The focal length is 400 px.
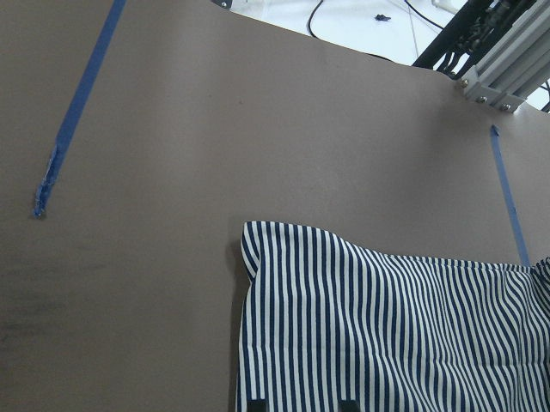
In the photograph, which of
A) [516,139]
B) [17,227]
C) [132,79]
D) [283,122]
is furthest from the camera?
[516,139]

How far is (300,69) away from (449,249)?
0.714ft

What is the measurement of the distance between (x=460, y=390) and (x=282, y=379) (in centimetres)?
13.1

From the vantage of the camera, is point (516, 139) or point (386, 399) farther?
point (516, 139)

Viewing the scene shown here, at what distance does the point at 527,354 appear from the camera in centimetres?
31.7

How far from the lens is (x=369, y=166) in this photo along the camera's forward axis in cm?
36.0

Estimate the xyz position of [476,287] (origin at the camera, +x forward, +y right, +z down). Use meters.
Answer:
(0.328, 0.165, 0.065)

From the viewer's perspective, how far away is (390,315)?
0.954 ft

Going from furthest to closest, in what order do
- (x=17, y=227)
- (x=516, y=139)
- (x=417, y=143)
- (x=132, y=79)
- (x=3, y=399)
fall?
(x=516, y=139) > (x=417, y=143) > (x=132, y=79) > (x=17, y=227) > (x=3, y=399)

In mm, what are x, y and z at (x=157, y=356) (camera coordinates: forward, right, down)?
(238, -70, 88)

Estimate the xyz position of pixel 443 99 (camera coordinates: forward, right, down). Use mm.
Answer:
(437, 184, -120)

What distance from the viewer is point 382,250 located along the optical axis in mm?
325

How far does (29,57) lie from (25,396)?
9.54 inches

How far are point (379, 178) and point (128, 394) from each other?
0.256 metres

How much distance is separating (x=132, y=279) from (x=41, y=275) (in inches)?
2.05

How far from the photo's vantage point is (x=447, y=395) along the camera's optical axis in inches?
10.94

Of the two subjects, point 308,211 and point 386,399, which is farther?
point 308,211

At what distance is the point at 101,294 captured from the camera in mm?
244

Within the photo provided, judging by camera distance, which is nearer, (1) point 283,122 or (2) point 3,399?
(2) point 3,399

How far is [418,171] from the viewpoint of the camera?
37.5 centimetres

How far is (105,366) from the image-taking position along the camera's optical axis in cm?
22.7

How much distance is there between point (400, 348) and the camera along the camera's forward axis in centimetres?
28.3

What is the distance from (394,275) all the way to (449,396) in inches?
3.55
